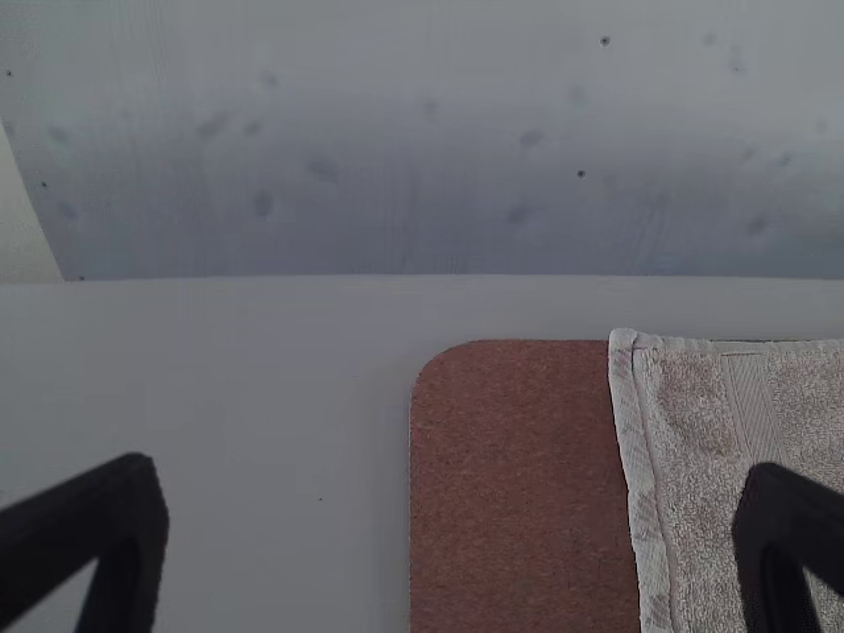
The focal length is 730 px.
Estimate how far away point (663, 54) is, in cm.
57.5
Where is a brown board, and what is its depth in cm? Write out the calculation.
Location: (520, 534)
Edges: (410, 486), (624, 486)
Apparent size = 624 - 410 = 214 px
Actual size ≈ 9.4 cm
Depth = focal length × actual size / apparent size = 730 × 9.4 / 214 = 32.1 cm
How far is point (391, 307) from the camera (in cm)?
37.2
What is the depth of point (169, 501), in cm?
29.5
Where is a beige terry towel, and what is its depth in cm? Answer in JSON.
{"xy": [704, 409], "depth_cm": 33.3}
